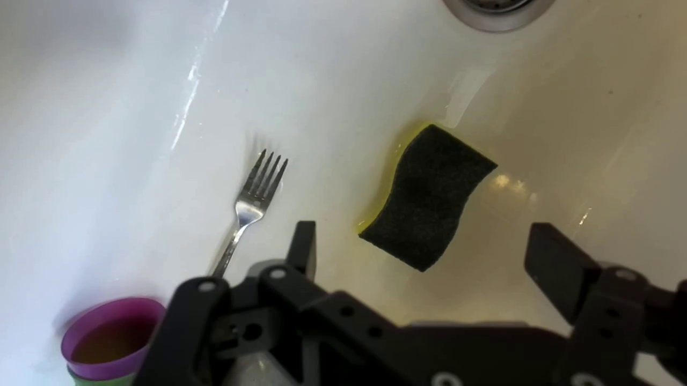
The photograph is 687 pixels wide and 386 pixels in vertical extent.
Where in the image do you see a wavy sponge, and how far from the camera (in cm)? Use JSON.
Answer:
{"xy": [429, 198], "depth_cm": 33.6}

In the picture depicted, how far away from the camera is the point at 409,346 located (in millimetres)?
77

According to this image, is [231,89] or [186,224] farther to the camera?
[186,224]

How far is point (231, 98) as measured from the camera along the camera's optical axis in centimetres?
31.8

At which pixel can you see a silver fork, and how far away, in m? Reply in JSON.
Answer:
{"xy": [249, 208], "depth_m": 0.343}

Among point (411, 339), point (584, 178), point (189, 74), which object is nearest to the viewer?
point (411, 339)

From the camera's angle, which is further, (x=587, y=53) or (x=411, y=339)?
(x=587, y=53)

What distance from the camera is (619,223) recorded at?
368mm

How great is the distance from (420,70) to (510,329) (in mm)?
268

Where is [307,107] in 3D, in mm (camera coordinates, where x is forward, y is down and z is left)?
(325, -72, 32)

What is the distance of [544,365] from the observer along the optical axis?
8.3cm

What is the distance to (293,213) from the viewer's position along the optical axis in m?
0.35

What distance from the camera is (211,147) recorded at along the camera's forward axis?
328 mm

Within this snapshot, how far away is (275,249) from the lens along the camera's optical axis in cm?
36.1

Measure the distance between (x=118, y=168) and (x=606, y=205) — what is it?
1.422 ft

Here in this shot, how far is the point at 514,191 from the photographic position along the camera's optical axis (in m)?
0.36

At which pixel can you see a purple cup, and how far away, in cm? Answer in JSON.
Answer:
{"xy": [115, 343], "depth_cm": 34.0}

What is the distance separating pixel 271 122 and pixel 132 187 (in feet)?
0.43

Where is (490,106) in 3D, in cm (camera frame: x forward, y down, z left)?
(33.8, -7.6, -12.4)

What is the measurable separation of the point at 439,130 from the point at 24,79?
12.70 inches
